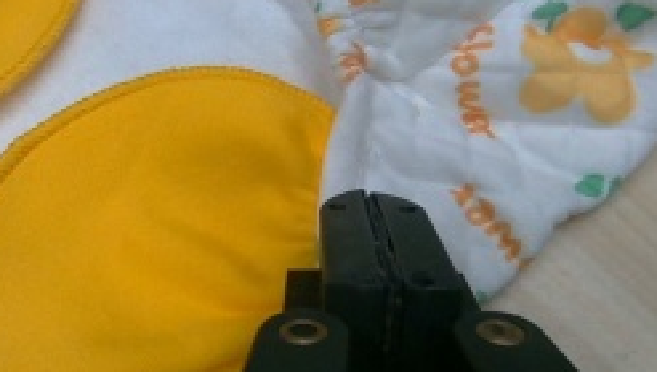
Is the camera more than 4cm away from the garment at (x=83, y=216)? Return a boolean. true
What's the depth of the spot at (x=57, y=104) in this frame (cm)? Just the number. 12.2
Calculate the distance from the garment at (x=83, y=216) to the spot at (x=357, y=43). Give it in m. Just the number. 0.061
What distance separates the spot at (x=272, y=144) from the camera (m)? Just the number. 0.097
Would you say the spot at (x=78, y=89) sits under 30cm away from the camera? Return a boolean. true
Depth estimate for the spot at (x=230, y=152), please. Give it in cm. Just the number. 9.6
